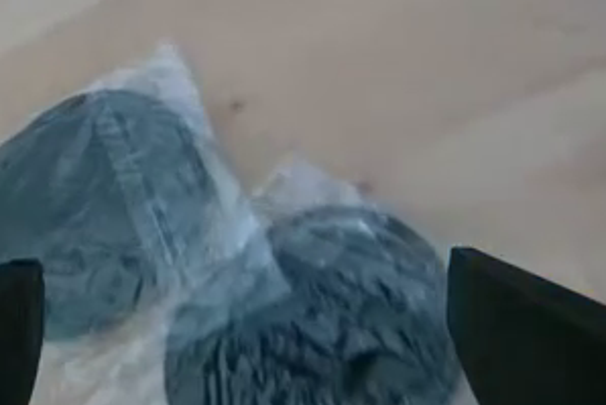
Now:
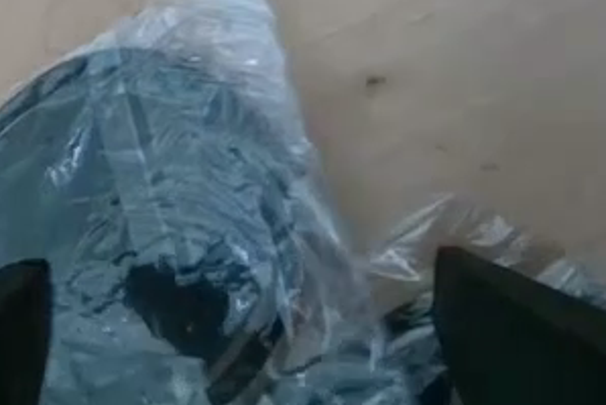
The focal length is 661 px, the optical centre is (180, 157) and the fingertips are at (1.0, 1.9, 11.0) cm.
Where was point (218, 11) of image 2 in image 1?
[159, 69]
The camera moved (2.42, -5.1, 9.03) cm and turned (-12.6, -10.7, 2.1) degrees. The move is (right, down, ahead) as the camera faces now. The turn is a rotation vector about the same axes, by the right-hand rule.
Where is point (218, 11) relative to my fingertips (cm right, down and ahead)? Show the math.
In image 1: (159, 69)
Lens distortion: small
Without the rotation = (159, 69) rotated by (12.6, 10.7, -2.1) degrees = (280, -90)
Parallax in y = -90 − 11 = -101 px
Pixels from centre = -90 − 157 = -247 px
Depth = (focal length × move down − pixels from centre × move ahead) / parallax = (661 × (-5.1) − (-247) × 9.03) / (-101) = (-3371.1 − (-2230.41)) / (-101) = -1140.69 / (-101) = 11.3 cm
Right of the camera = (x − centre x) × depth / focal length = (218 − 180) × 11.3 / 661 = 0.6 cm
Down from the camera = (y − centre y) × depth / focal length = (11 − 157) × 11.3 / 661 = -2.5 cm
From the fingertips = (right, down, depth) − fingertips = (0.6, -2.5, 11.3) − (1.0, 1.9, 11.0) = (-0.4, -4.4, 0.3) cm
Between the fingers? no
